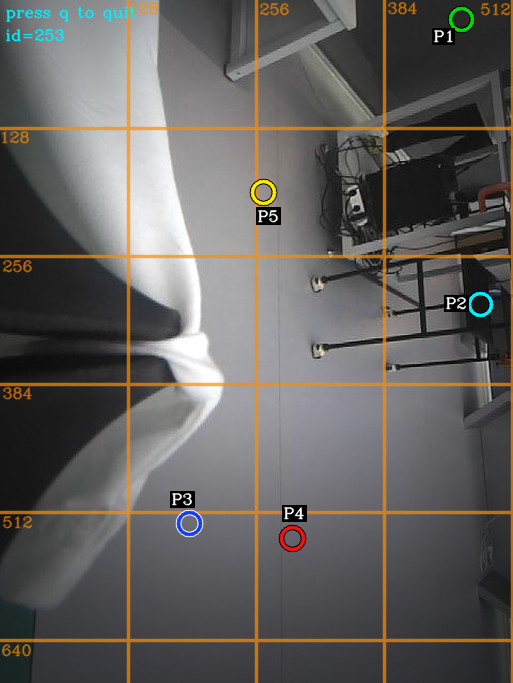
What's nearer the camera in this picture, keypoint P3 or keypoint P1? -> keypoint P3
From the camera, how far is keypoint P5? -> approximately 7.8 ft
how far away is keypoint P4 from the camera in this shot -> approximately 7.4 ft
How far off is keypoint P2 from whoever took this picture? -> approximately 7.9 ft
